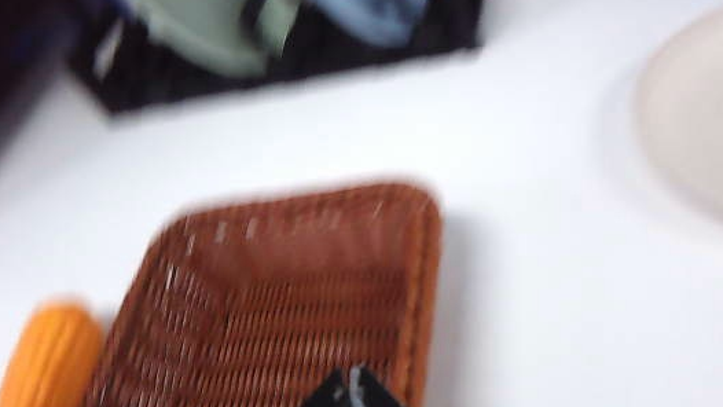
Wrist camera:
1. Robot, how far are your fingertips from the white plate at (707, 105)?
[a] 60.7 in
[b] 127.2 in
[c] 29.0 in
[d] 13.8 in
d
